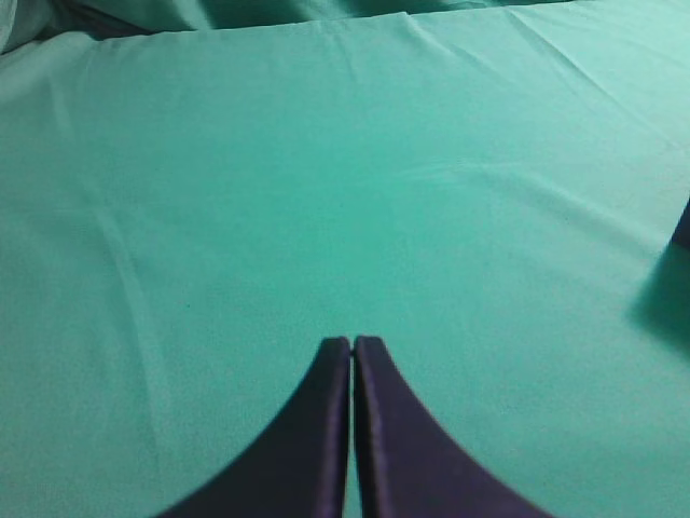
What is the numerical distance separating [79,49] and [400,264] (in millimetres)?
457

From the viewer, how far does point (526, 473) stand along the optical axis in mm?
227

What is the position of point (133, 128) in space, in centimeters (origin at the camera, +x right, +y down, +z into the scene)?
(-17.9, -9.5, 45.0)

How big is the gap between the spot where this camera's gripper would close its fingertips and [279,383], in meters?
0.153

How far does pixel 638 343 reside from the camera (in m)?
0.273

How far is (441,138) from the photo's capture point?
16.66 inches

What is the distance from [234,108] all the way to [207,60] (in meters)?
0.105

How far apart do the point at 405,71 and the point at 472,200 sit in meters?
0.199

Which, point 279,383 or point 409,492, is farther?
point 279,383

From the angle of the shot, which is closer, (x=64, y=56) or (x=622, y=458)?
(x=622, y=458)

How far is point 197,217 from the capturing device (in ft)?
1.192

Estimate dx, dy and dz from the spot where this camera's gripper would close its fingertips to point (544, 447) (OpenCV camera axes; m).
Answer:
(0.086, 0.059, 0.115)

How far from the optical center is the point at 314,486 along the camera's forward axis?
0.214 feet

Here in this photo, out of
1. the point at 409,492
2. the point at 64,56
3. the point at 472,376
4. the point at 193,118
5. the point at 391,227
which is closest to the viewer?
the point at 409,492

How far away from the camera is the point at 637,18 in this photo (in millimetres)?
592

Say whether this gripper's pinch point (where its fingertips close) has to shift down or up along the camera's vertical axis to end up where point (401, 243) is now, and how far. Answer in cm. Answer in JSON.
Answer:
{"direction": "up", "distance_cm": 3.0}

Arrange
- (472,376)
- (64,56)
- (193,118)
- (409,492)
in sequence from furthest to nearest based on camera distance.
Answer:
1. (64,56)
2. (193,118)
3. (472,376)
4. (409,492)

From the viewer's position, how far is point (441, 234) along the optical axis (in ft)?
1.115

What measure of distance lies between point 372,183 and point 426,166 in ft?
0.149

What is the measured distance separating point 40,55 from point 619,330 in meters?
0.580

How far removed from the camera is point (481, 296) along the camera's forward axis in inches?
11.84

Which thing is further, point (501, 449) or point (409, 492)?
point (501, 449)

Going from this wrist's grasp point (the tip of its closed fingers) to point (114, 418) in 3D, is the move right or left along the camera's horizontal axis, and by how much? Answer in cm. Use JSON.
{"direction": "left", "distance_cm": 11.4}

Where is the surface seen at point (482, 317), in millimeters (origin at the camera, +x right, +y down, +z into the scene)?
(75, 42, 289)

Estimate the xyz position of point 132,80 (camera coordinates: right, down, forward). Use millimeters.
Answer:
(-205, -155, 514)

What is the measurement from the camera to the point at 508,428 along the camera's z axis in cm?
24.2

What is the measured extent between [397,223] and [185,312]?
143 mm
